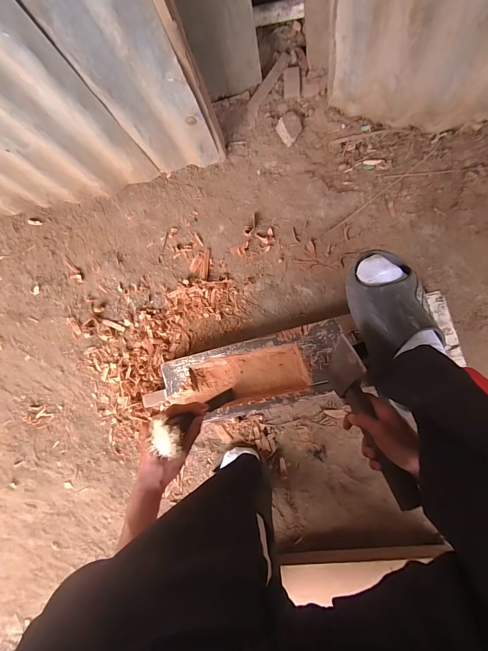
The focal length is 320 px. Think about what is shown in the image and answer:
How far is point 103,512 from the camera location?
2.317 ft

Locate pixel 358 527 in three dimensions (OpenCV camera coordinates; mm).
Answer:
(227, 399, 625)

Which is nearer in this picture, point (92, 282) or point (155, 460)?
point (155, 460)

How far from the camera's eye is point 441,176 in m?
0.613

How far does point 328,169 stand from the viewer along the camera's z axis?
0.648 metres

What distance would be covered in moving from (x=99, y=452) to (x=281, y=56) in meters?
0.926

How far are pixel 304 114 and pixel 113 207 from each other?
453 millimetres

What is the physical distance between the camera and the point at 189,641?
13.12 inches

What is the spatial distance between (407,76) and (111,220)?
61.8 centimetres

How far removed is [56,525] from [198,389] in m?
0.470

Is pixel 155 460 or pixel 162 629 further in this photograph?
pixel 155 460

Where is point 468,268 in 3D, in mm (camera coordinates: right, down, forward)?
(425, -109, 601)

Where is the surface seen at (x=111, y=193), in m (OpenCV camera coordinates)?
(-0.285, -0.285, 0.684)

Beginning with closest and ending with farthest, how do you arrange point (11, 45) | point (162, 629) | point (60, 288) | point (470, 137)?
point (162, 629)
point (11, 45)
point (470, 137)
point (60, 288)

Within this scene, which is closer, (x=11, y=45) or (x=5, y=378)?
(x=11, y=45)

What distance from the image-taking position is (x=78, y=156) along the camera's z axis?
1.843 feet

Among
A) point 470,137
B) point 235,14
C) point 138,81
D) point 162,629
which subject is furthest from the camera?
point 470,137

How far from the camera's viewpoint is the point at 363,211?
628mm

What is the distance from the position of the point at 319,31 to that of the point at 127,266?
0.560 m

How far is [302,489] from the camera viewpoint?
656 mm

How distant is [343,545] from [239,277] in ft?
1.894

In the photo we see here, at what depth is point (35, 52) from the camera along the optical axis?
0.374 metres

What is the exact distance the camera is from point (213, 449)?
68.0 cm
